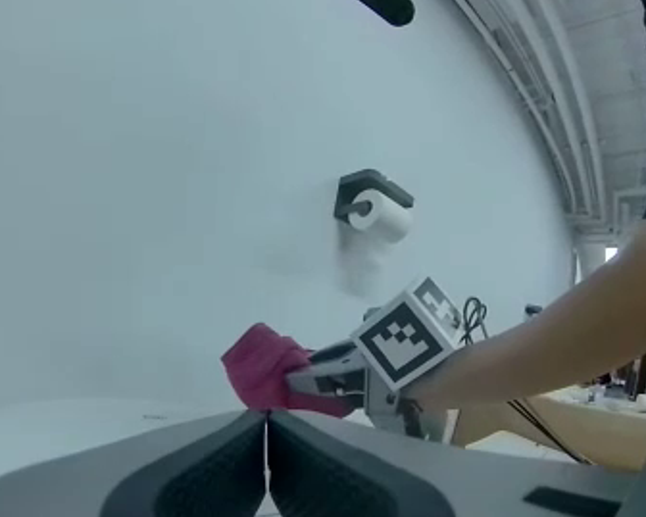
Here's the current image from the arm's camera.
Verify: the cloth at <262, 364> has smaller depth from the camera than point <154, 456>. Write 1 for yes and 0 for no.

0

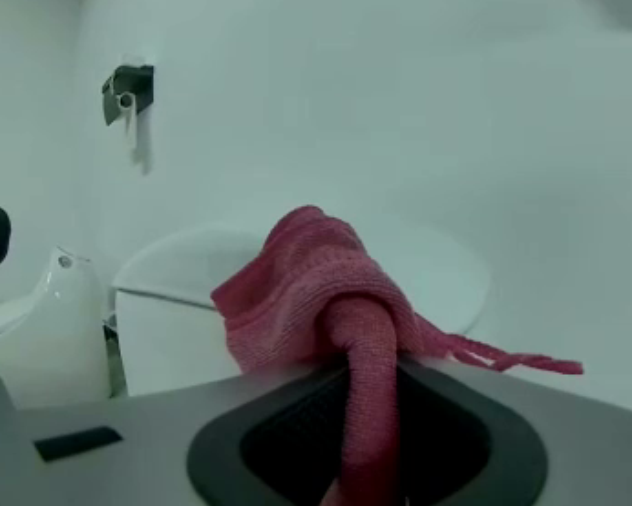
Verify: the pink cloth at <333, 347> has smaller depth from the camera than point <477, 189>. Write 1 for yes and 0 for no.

1

